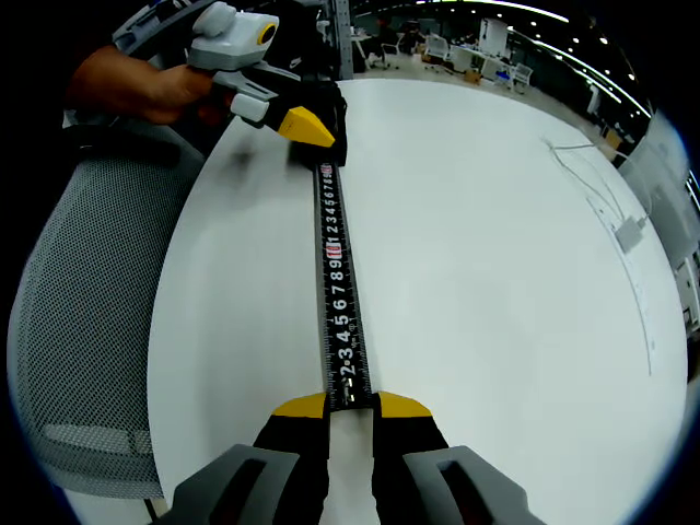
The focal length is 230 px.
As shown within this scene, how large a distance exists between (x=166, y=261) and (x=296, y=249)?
5.77 inches

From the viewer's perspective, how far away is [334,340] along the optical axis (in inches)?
4.74

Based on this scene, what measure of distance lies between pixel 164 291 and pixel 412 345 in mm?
217

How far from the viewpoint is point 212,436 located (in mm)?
111

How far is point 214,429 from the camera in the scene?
0.114 m

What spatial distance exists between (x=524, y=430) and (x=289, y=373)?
16.9 cm

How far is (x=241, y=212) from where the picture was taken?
0.198m

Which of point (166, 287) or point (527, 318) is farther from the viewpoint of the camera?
point (166, 287)

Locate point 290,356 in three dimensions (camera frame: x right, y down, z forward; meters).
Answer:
(-0.040, 0.050, 0.138)

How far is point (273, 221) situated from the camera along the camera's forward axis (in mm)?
188

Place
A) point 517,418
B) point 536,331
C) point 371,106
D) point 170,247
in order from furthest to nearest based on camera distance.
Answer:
point 371,106, point 170,247, point 536,331, point 517,418

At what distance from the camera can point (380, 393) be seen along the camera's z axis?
0.101 m

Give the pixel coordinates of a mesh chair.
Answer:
(82, 329)

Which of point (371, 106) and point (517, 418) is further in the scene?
point (371, 106)

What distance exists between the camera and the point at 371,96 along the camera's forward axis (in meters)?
0.308

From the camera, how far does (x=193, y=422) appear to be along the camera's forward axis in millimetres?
115

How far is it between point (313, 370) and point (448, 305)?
3.85 inches

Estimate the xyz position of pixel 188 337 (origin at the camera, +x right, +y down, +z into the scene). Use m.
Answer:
(-0.129, 0.047, 0.144)
